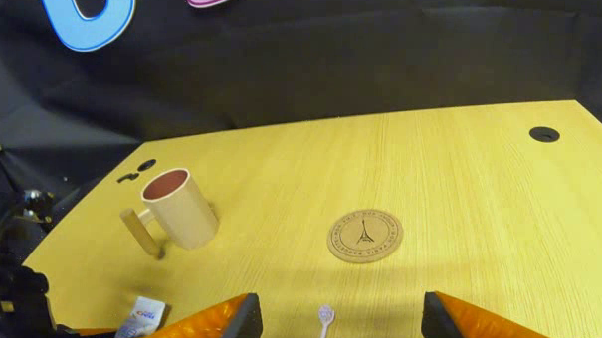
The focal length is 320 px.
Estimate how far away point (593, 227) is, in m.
0.258
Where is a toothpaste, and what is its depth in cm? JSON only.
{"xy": [141, 313], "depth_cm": 28.8}
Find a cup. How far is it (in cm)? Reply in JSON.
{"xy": [179, 209], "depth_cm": 35.7}
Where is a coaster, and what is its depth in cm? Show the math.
Location: (365, 235)
Opposite edges: (329, 236), (401, 236)
Apparent span = 401 − 329 = 72 px
True span ≈ 8.2 cm
Distance = focal length × true span / apparent span = 320 × 8.2 / 72 = 36.4 cm
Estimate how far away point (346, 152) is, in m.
0.516
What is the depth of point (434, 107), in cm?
57.8
